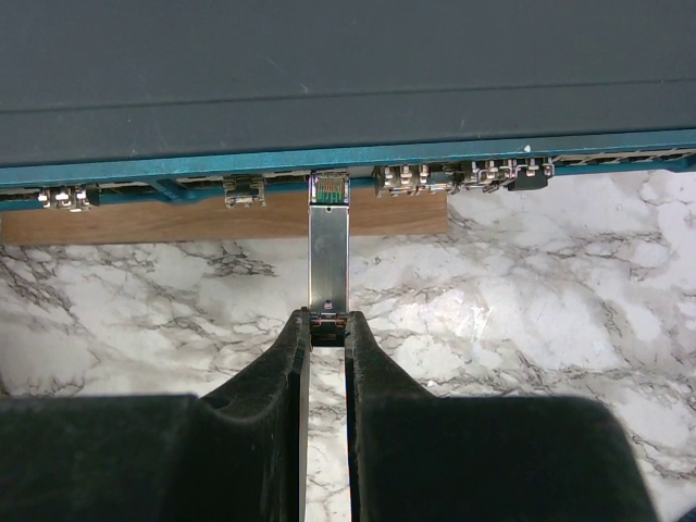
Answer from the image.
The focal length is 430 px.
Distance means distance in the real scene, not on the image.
* **spatial distance the spot at (639, 360) to the spot at (642, 203):** 165 millimeters
* **closer one (the spot at (639, 360), the spot at (571, 20)):** the spot at (571, 20)
* **the spot at (642, 203) camera distance:** 450 millimeters
